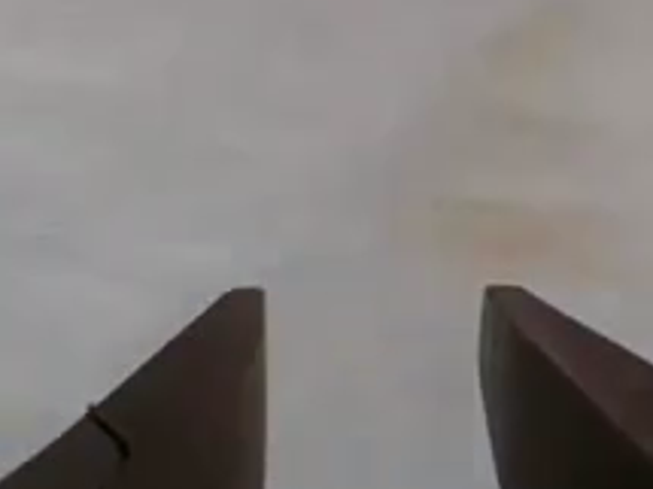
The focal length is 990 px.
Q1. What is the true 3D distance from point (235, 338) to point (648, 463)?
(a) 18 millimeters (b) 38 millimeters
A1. b

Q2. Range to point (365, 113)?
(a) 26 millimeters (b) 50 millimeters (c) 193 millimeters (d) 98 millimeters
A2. c

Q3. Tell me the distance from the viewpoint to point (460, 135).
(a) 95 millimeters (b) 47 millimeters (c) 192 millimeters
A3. c

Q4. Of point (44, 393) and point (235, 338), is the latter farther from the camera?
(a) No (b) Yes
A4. a

